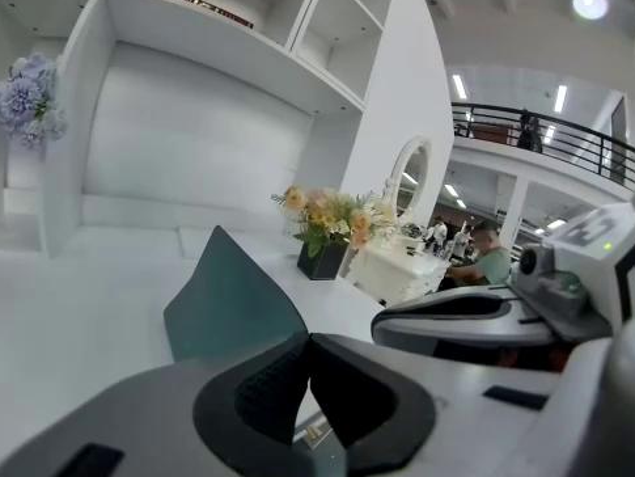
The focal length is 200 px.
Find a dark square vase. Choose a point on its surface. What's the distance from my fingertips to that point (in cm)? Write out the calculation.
Where the fingertips would meet: at (319, 326), depth ≈ 11.0 cm
Dark square vase: at (324, 267), depth ≈ 52.2 cm
Forward = object depth − fingertip depth = 52.2 − 11.0 = 41.2 cm
Right of the fingertips ≈ 4.0 cm
Down from the fingertips ≈ 3.2 cm
Total distance = √(forward² + right² + down²) = √(41.2² + 4.0² + 3.2²) = 41.5 cm
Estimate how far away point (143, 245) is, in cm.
40.4
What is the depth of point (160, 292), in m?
0.292
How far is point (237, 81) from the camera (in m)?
0.510
